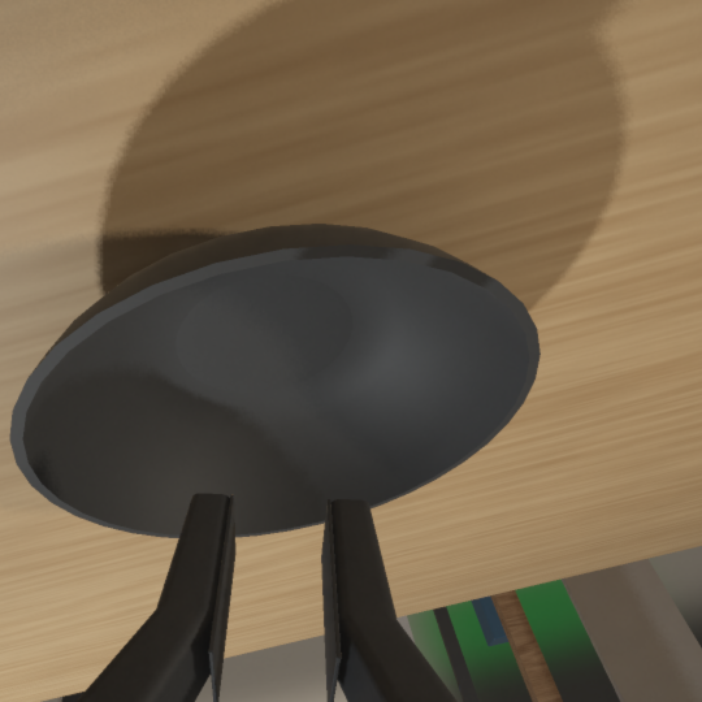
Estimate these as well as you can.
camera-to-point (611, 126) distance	14.4 centimeters
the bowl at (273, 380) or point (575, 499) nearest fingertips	the bowl
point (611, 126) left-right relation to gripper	right
